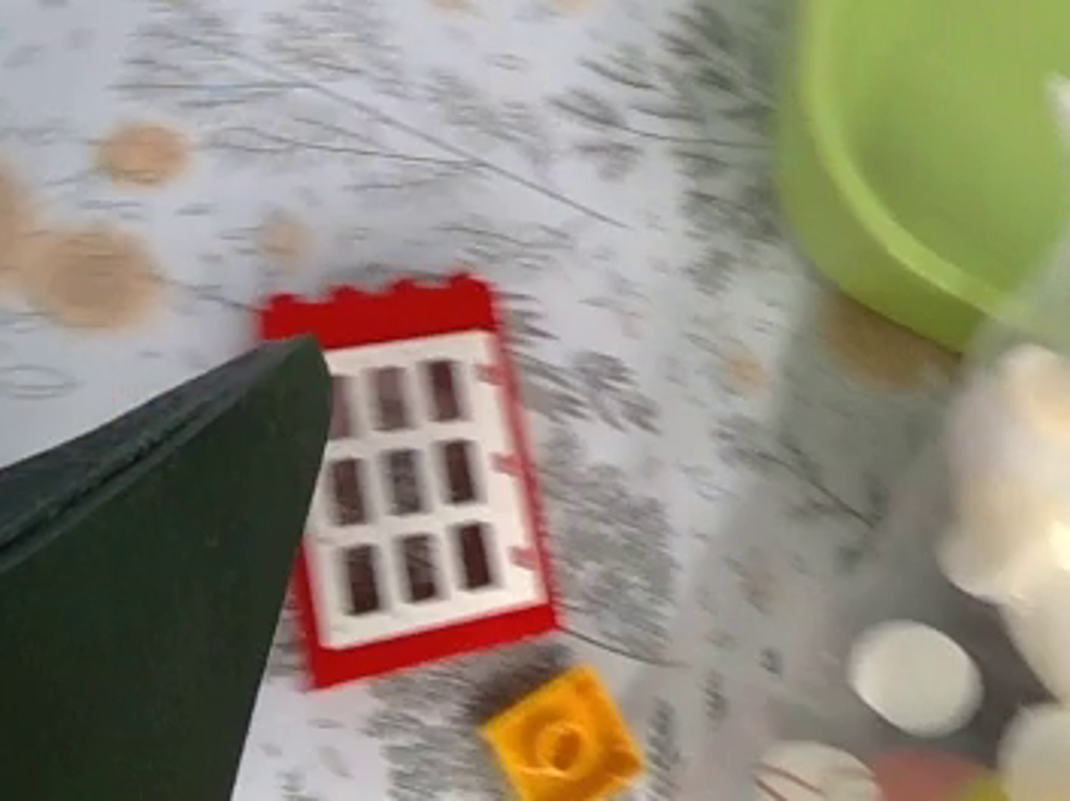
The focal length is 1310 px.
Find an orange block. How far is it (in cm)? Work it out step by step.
Pixel: (562, 741)
Endpoints: (514, 785), (619, 718)
Apparent size = sqrt((619 - 514)**2 + (785 - 718)**2) = 125 px
Physical size ~ 3.1 cm
Distance from the camera = focal length * physical size / apparent size = 1310 * 3.1 / 125 = 32.5 cm
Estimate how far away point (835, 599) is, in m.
0.400
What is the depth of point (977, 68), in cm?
49.6
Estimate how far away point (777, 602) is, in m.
0.393
